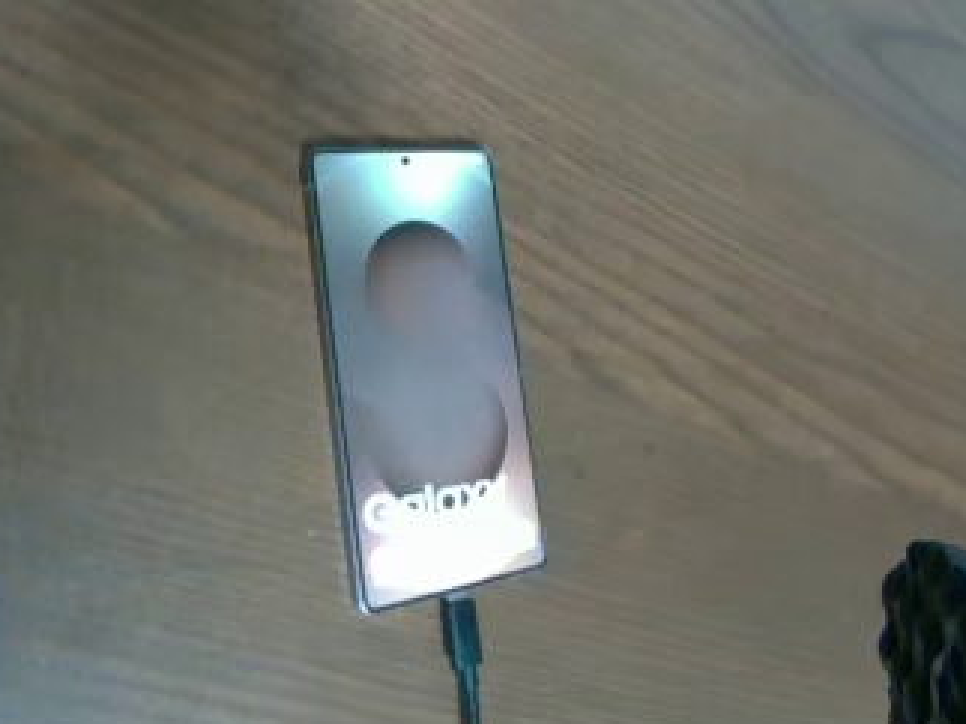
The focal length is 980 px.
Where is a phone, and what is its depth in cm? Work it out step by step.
Pixel: (402, 201)
Edges: (398, 144), (450, 589)
Apparent size = √((450 - 398)² + (589 - 144)²) = 448 px
Actual size ≈ 16.2 cm
Depth = focal length × actual size / apparent size = 980 × 16.2 / 448 = 35.4 cm
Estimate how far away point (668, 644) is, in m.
0.40
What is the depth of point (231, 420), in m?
0.32
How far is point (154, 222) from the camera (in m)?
0.32
